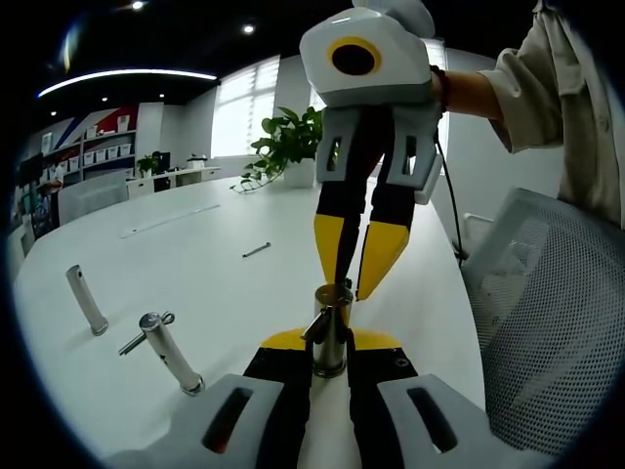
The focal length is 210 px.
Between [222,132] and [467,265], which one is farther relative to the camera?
[222,132]

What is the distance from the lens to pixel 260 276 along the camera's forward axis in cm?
22.5

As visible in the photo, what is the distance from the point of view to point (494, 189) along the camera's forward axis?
167.3 centimetres

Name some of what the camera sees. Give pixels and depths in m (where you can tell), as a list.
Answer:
- mesh chair (547, 323)
- upright metal pin (331, 327): 0.102 m

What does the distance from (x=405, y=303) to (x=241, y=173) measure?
3591mm

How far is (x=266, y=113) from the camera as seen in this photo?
9.045 ft

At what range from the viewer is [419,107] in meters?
0.095

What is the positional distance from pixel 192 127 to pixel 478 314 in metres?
5.509

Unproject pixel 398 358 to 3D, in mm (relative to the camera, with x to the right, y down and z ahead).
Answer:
(30, 49, 70)

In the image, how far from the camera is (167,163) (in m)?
2.617

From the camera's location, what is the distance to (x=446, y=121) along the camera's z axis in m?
1.728

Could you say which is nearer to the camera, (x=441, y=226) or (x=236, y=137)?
(x=441, y=226)

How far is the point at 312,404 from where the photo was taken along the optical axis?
9.5 centimetres

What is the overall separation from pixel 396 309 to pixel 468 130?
95.91 inches

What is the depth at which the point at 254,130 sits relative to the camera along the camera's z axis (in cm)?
294.6

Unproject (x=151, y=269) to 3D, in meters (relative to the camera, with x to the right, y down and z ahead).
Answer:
(-0.231, 0.041, 0.199)

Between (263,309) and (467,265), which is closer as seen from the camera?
(263,309)

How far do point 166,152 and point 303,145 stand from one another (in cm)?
342.0
